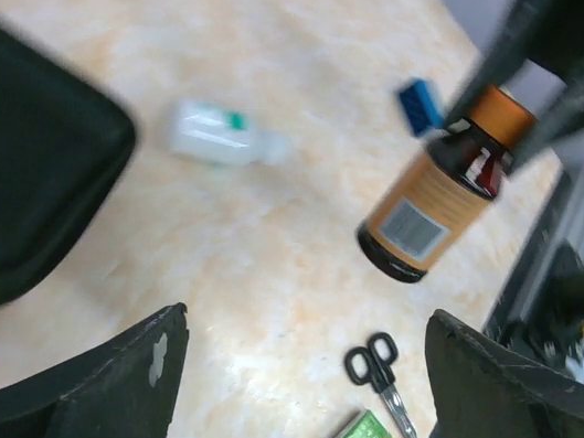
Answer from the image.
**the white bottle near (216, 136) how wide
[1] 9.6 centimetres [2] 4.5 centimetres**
[2]

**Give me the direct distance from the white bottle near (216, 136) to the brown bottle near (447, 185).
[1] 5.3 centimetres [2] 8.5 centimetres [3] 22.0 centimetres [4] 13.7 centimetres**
[3]

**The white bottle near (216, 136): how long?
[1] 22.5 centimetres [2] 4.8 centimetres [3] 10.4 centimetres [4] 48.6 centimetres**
[3]

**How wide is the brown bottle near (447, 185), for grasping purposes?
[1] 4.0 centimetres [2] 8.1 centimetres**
[1]

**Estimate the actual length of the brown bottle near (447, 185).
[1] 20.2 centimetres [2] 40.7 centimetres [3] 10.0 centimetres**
[3]

